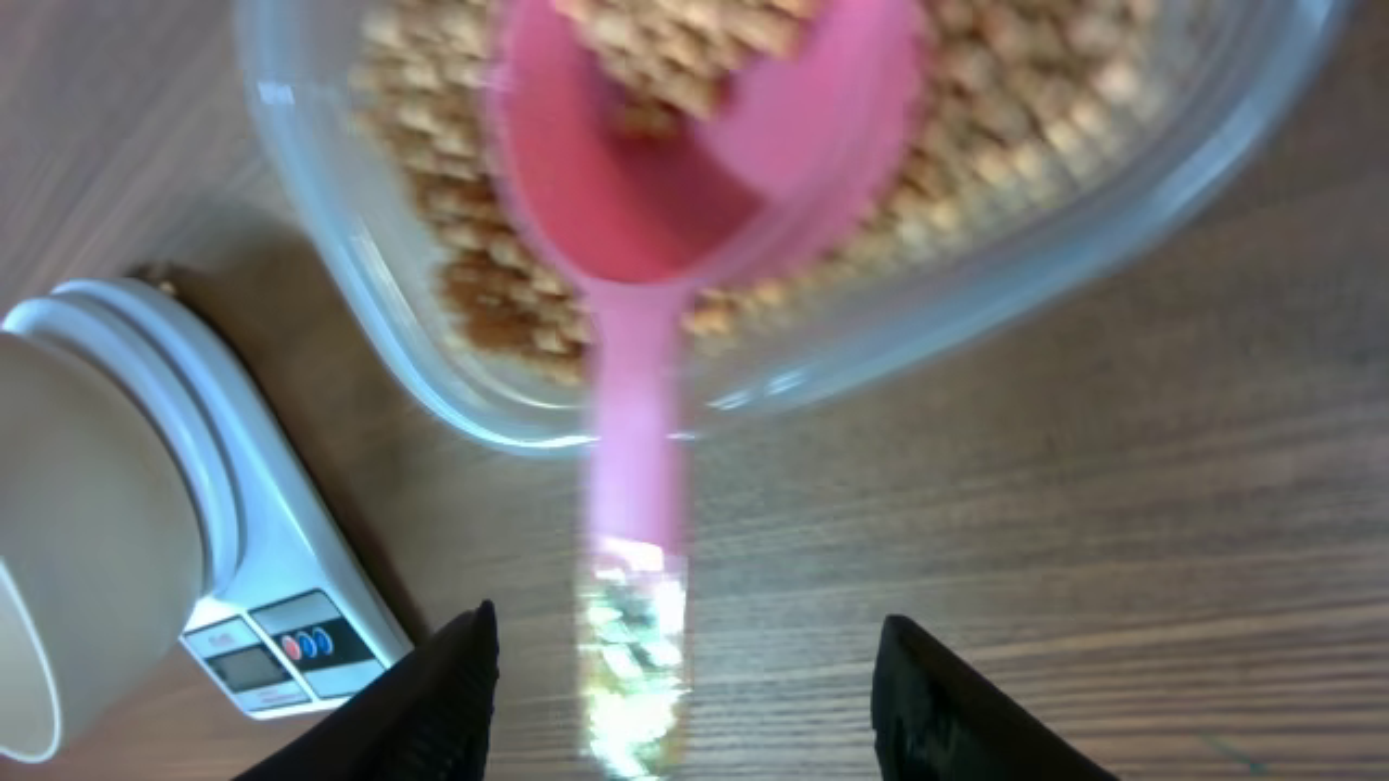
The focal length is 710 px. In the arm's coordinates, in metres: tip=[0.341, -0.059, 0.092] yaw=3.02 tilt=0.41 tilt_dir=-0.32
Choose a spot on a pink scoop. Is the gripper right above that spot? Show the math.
Pink scoop: at (663, 218)
Where the gripper would land: (845, 398)
Offset right in the image ~ -0.026 m
Offset up in the image ~ 0.050 m
Image right, in the arm's axes = (cos(yaw), sin(yaw)) = (cos(3.02), sin(3.02)) = (-0.993, 0.121)
Image up, in the arm's axes = (-sin(yaw), cos(yaw)) = (-0.121, -0.993)
Move = offset right * image right + offset up * image up = -0.026 * (-0.993, 0.121) + 0.050 * (-0.121, -0.993) = (0.020, -0.053) m
New position = tip + move = (0.341, -0.059) + (0.020, -0.053) = (0.361, -0.112) m
Distance to move = sqrt(0.020**2 + (-0.053)**2) = 0.057 m
Lined up (within 0.02 m)? 0.057 >= 0.02, so no
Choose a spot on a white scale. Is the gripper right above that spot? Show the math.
White scale: at (291, 632)
Where the gripper would land: (845, 398)
Offset right in the image ~ -0.232 m
Offset up in the image ~ -0.144 m
Image right, in the arm's axes = (cos(yaw), sin(yaw)) = (cos(3.02), sin(3.02)) = (-0.993, 0.121)
Image up, in the arm's axes = (-sin(yaw), cos(yaw)) = (-0.121, -0.993)
Move = offset right * image right + offset up * image up = -0.232 * (-0.993, 0.121) + (-0.144) * (-0.121, -0.993) = (0.248, 0.115) m
New position = tip + move = (0.341, -0.059) + (0.248, 0.115) = (0.589, 0.056) m
Distance to move = sqrt(0.248**2 + 0.115**2) = 0.273 m
Lined up (within 0.02 m)? 0.273 >= 0.02, so no
